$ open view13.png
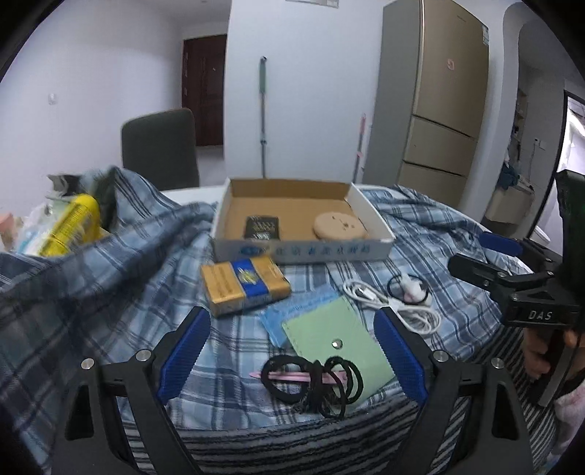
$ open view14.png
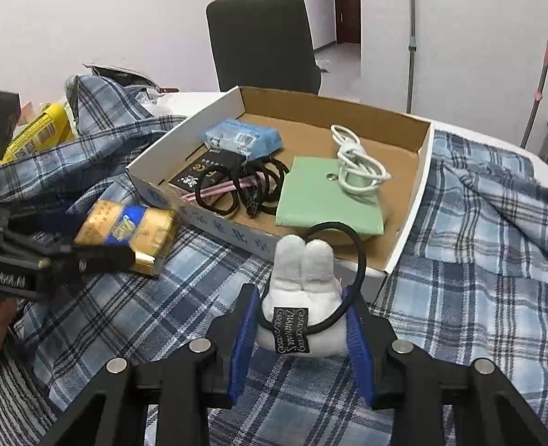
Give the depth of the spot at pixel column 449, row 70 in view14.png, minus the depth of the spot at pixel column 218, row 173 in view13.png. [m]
-1.739 m.
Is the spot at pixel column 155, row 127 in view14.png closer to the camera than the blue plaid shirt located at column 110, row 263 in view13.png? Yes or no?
No.
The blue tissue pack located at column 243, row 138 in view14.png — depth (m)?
0.272 m.
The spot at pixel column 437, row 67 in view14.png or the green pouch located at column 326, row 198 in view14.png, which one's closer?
The green pouch located at column 326, row 198 in view14.png.
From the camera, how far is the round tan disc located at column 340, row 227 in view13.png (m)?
0.342 m.
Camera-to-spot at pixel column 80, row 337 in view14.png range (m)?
0.174 m.
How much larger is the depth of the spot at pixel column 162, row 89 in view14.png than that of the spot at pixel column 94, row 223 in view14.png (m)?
0.299 m.
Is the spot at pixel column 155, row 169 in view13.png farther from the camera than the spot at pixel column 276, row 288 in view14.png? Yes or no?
Yes.
